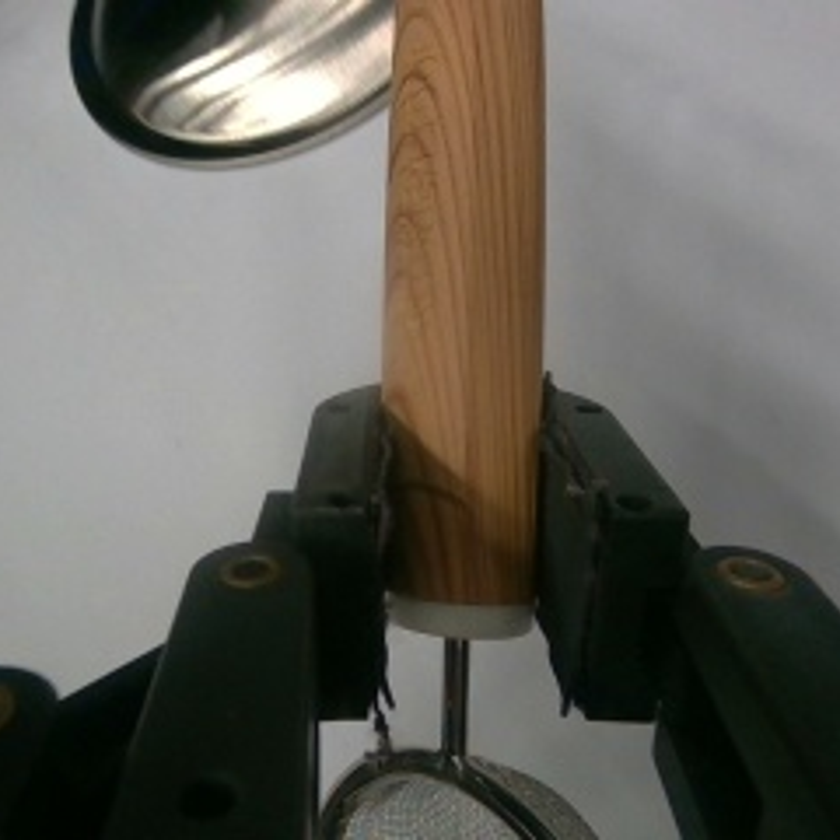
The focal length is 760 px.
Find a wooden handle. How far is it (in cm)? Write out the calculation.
Pixel: (467, 183)
Opposite edges: (388, 300), (542, 303)
Size in the image = sqrt((542 - 388)**2 + (303 - 300)**2) = 154 px
Physical size ~ 2.0 cm
Distance = focal length * physical size / size in the image = 760 * 2.0 / 154 = 9.9 cm
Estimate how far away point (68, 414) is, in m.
0.218
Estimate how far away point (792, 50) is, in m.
0.187
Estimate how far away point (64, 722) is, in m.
0.062
